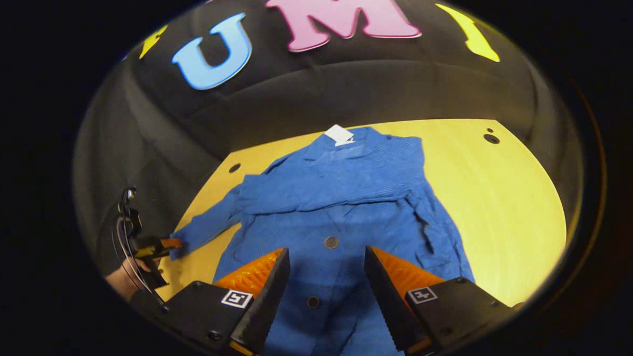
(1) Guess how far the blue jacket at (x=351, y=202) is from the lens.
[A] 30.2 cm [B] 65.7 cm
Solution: A
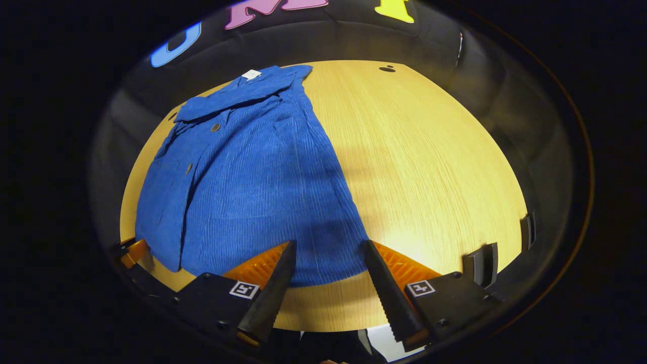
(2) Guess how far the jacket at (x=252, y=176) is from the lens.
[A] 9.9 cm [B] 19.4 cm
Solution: B
